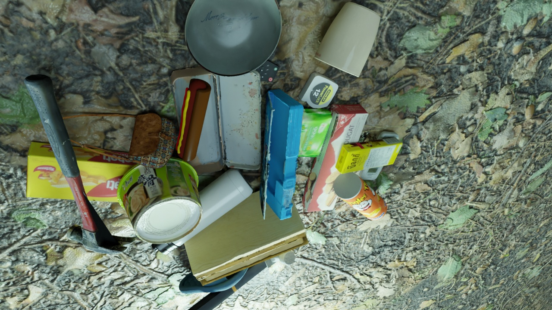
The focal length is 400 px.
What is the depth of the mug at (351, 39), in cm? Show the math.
Edges: (363, 6), (336, 68)
True span across the view ~ 11.6 cm
Span in the image = sqrt((363 - 336)**2 + (68 - 6)**2) = 68 px
Depth = focal length * true span / span in the image = 400 * 11.6 / 68 = 68.2 cm
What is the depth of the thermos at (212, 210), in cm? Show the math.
Edges: (152, 247), (244, 179)
True span across the view ~ 23.3 cm
Span in the image = sqrt((244 - 152)**2 + (247 - 179)**2) = 114 px
Depth = focal length * true span / span in the image = 400 * 23.3 / 114 = 81.8 cm
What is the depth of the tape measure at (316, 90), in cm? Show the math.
Edges: (328, 78), (311, 107)
True span across the view ~ 6.5 cm
Span in the image = sqrt((328 - 311)**2 + (107 - 78)**2) = 34 px
Depth = focal length * true span / span in the image = 400 * 6.5 / 34 = 76.5 cm
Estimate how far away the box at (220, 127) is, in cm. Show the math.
Edges: (199, 67), (199, 173)
True span across the view ~ 19.3 cm
Span in the image = 173 - 67 = 106 px
Depth = focal length * true span / span in the image = 400 * 19.3 / 106 = 72.8 cm
